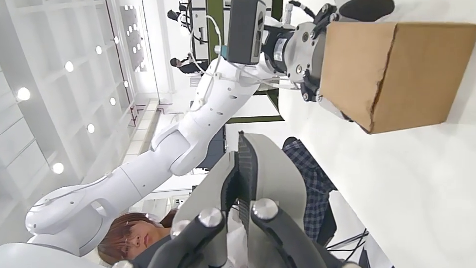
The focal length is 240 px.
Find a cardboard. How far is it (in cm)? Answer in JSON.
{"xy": [391, 77], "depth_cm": 16.8}
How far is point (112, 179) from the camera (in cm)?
50.5
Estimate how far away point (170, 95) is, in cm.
707.6
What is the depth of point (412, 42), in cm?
15.8
